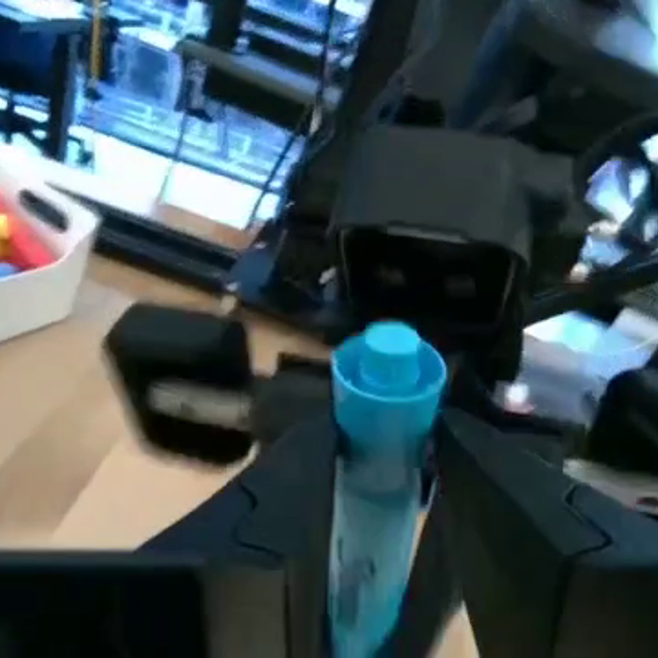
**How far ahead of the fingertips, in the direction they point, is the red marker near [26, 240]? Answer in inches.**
14.3 in forward.

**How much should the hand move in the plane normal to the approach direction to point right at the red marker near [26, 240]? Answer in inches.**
Go 10.0 in left and 1.3 in down.

